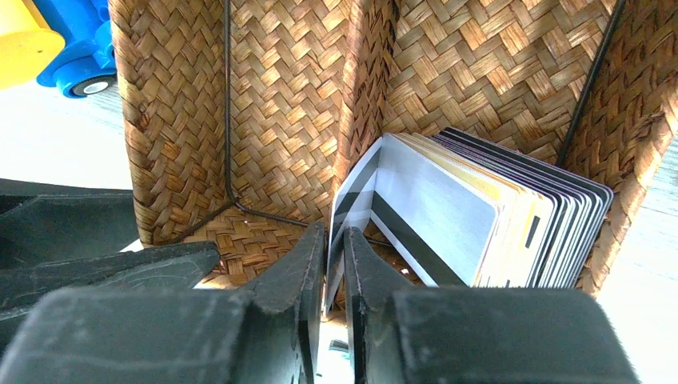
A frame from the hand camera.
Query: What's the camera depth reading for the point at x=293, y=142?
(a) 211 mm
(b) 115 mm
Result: a
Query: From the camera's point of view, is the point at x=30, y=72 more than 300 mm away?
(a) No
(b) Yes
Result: a
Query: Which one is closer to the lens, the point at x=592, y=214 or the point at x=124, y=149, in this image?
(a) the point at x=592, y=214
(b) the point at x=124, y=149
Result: a
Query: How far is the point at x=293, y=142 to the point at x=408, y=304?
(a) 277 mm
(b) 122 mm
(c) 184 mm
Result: c
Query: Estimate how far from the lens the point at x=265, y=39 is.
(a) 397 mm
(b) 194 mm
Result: b
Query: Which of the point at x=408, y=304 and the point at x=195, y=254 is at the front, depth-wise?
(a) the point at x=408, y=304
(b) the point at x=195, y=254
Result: a
